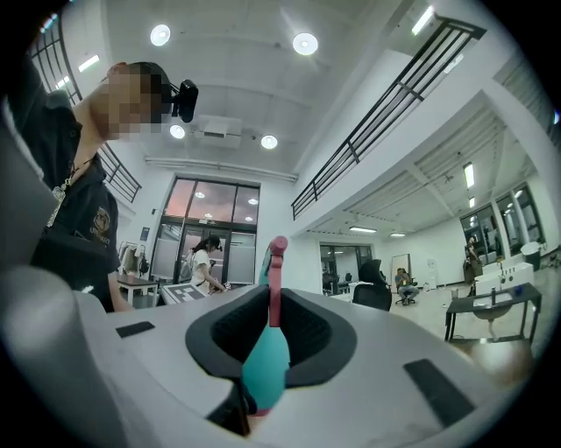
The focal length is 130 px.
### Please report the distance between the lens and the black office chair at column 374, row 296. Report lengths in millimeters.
About 725 mm.

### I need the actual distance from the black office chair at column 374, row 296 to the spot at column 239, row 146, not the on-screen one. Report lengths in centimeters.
About 468.8 cm.

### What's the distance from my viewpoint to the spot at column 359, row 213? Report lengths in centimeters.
About 287.0 cm.

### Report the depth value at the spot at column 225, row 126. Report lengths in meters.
About 3.153 m.

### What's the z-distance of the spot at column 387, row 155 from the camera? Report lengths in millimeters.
About 1441 mm.

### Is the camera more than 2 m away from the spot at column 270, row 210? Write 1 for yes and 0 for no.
1

